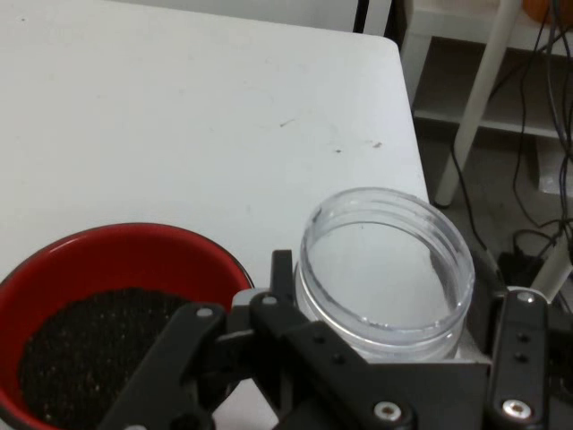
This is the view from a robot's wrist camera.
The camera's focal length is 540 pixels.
sensor-to-red bowl at pixel 107,255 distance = 14 inches
the point at 532,407 distance to camera = 4 inches
more remote of the point at 56,227 and the point at 519,197 = The point at 519,197
the point at 253,23 vs the point at 521,182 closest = The point at 253,23
the point at 436,185 observed depth = 57 inches
the point at 354,374 camera range = 4 inches
